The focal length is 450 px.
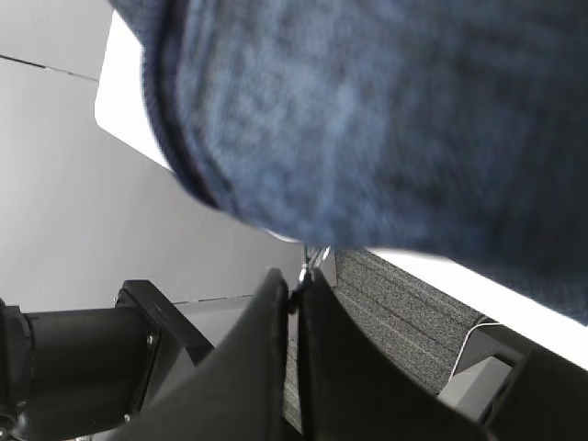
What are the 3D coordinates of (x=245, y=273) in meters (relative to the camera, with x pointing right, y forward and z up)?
(-0.113, 1.014, -0.156)

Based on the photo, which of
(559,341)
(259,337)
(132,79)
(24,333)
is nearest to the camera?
(259,337)

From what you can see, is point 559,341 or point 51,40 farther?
point 51,40

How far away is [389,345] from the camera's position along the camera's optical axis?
108.5 cm

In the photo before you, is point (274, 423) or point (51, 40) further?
point (51, 40)

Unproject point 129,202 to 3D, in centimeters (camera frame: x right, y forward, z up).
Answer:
(-29.9, 81.2, 0.2)

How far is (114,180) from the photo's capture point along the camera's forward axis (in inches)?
31.05

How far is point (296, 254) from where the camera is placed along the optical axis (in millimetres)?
1109

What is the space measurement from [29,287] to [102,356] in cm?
46.8

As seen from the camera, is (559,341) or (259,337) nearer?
(259,337)

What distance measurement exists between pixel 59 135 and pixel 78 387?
1.639 feet

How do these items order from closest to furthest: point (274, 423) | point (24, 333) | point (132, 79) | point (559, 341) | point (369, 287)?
1. point (274, 423)
2. point (559, 341)
3. point (24, 333)
4. point (132, 79)
5. point (369, 287)

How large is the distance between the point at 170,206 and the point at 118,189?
0.344 feet

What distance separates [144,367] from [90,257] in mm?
473

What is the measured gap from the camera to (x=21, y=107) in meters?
0.682

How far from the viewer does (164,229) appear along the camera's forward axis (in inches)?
34.12

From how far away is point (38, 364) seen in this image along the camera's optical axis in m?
0.321

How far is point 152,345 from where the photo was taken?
1.222 feet

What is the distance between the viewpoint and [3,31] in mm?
644

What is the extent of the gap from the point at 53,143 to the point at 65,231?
14.5cm

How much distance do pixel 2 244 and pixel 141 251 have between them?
222 mm

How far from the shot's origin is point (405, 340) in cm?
105.1

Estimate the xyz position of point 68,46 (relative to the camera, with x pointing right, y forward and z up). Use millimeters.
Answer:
(-352, 704, 244)
